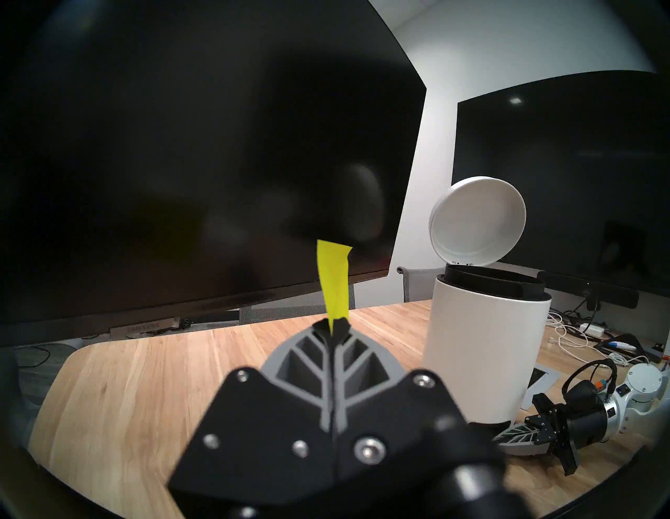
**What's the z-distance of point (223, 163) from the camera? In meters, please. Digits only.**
0.179

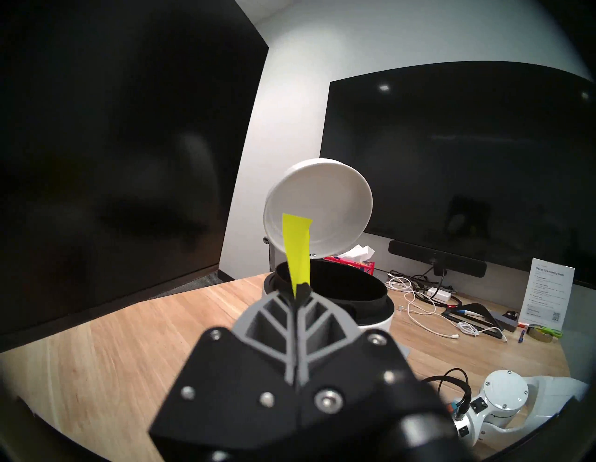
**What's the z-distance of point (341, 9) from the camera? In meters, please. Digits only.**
1.479

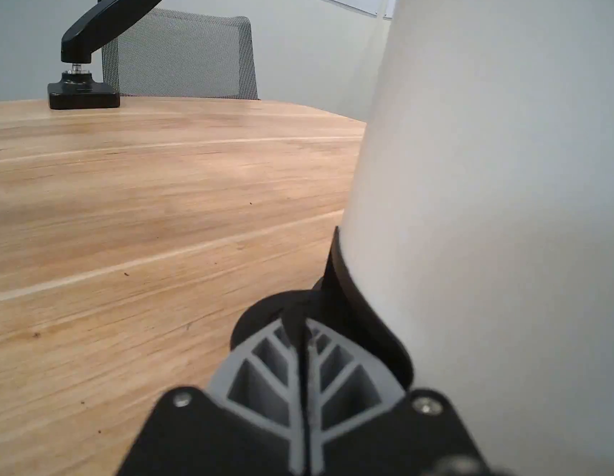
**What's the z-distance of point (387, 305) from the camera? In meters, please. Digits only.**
0.089

